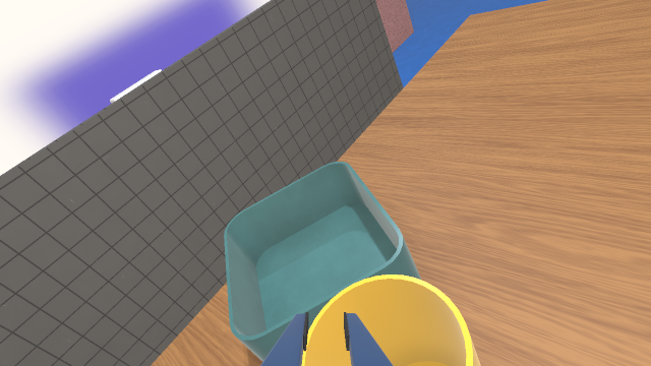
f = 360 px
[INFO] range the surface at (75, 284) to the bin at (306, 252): 38.1 cm
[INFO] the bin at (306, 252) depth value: 42.3 cm
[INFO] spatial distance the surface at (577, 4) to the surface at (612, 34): 14.9 cm
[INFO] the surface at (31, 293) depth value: 50.3 cm
